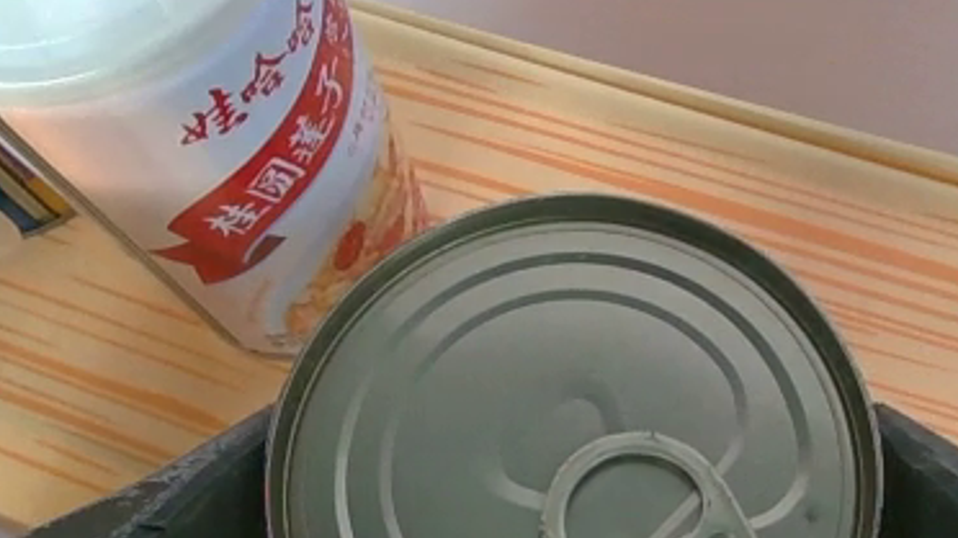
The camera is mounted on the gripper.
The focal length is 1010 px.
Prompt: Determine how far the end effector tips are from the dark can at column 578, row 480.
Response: From the end effector fingertips to the dark can at column 578, row 480 it is 32 mm.

